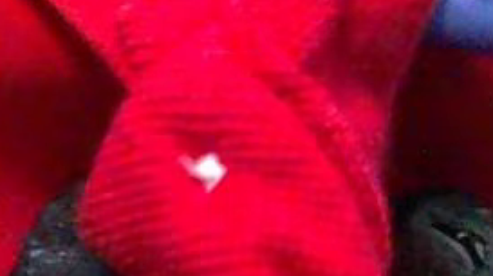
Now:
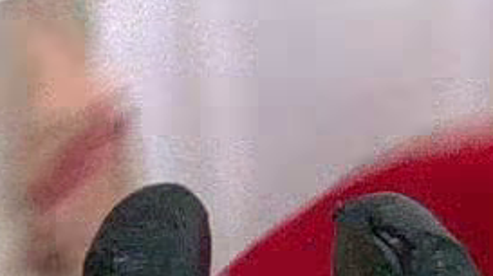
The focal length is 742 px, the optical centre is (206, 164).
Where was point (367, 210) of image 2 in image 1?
on the gripper
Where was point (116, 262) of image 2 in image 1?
on the gripper
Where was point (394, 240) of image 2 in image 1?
on the gripper
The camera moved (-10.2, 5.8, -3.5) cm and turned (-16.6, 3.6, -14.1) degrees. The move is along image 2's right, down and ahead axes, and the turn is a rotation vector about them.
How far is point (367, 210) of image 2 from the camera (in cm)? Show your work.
Same point in image 1: it moves with the camera, so can't triangulate
Depth ~ 8.6 cm
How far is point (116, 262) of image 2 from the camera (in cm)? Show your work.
Same point in image 1: it moves with the camera, so can't triangulate
Depth ~ 7.6 cm
